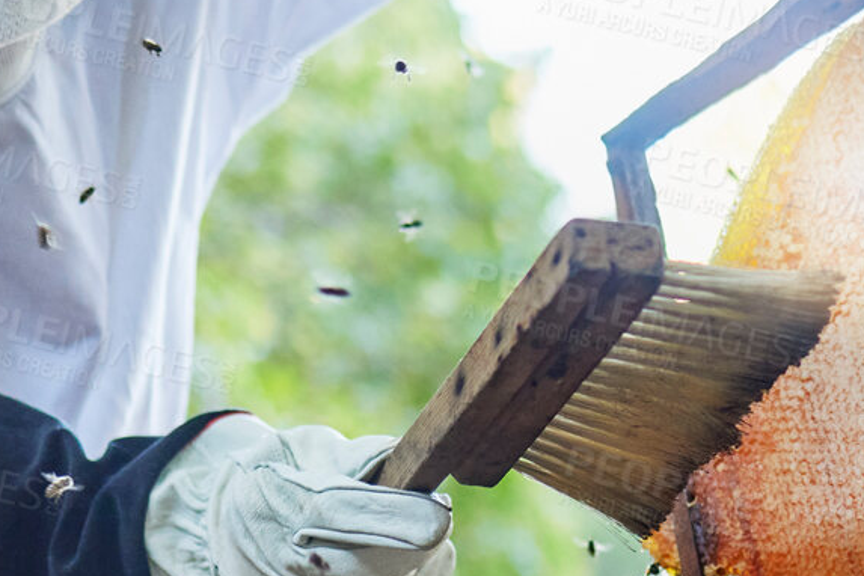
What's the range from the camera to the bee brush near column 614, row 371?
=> That's 102.4 centimetres.
